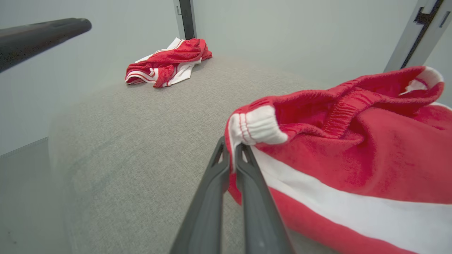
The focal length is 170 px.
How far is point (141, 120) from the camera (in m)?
0.283
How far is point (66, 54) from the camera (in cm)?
61.4
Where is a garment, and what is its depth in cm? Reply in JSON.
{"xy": [162, 69], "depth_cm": 35.6}
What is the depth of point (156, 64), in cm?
37.7
